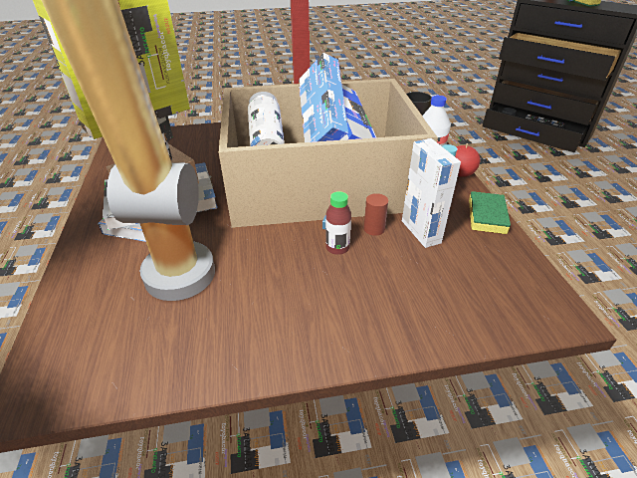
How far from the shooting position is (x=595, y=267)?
1648mm

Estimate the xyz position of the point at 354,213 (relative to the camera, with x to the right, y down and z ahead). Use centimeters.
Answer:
(7.5, -5.2, 88.8)

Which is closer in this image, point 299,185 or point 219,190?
point 299,185

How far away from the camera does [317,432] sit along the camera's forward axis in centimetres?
116.8

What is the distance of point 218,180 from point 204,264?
1.054 feet

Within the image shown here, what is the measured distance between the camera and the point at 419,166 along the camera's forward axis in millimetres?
769

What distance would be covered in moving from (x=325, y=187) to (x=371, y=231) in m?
0.123

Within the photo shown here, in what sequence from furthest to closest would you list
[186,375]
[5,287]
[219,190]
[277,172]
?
[5,287] → [219,190] → [277,172] → [186,375]

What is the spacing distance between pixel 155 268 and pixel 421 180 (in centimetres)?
48.5

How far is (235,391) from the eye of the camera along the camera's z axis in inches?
23.41

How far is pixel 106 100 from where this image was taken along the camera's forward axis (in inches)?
19.59

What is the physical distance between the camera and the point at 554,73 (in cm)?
225.3

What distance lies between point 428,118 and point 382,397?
2.580 ft

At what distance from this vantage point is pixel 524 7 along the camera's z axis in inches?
86.11

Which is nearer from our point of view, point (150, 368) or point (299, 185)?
point (150, 368)

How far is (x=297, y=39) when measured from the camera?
2697 mm

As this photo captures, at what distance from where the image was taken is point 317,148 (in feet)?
2.562

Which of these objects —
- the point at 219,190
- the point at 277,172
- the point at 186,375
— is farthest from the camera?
the point at 219,190

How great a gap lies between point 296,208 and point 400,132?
1.022 ft

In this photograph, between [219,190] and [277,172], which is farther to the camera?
[219,190]

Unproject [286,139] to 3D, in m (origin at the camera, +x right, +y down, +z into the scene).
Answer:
(-0.081, -0.247, 1.075)

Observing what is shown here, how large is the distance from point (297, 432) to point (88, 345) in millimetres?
693

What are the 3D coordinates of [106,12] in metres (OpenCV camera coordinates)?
(-0.218, -0.233, 0.443)
